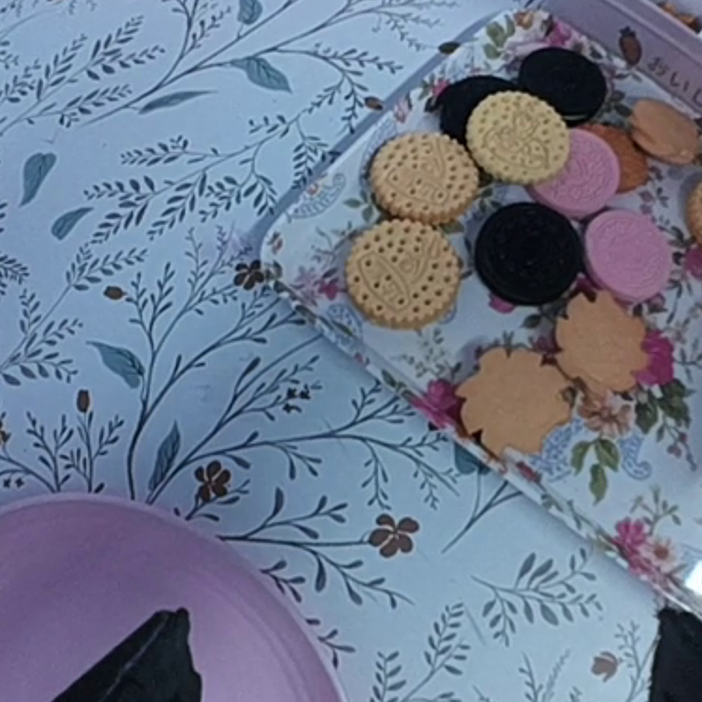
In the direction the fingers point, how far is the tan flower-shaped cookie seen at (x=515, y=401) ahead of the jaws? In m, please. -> approximately 0.148 metres
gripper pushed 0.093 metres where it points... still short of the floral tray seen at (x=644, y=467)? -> yes
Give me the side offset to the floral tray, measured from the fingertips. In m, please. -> right 0.094 metres
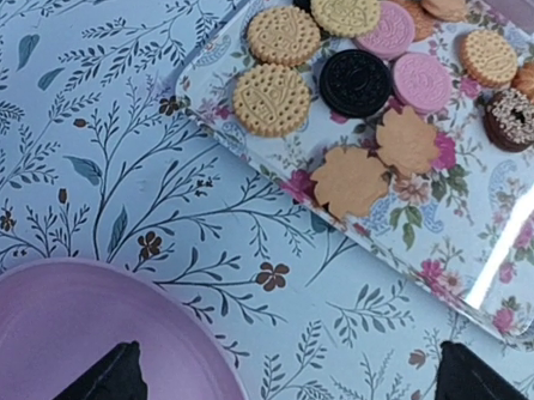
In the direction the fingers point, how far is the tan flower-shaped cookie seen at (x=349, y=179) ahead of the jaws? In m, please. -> approximately 0.145 metres
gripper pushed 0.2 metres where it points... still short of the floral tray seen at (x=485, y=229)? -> no
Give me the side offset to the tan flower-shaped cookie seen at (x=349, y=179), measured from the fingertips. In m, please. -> right 0.034 metres
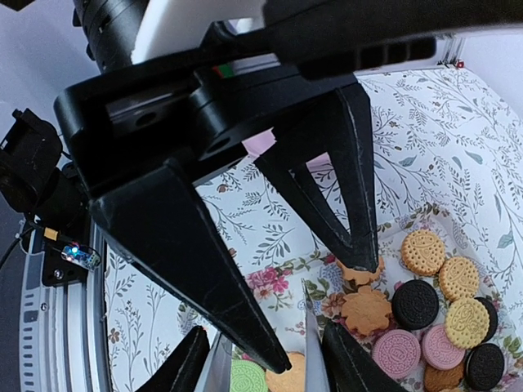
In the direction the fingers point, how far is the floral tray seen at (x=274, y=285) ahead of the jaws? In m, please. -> approximately 0.126 metres
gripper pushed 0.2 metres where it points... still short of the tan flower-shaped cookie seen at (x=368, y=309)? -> no
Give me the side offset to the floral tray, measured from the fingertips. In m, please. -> right 0.011 metres
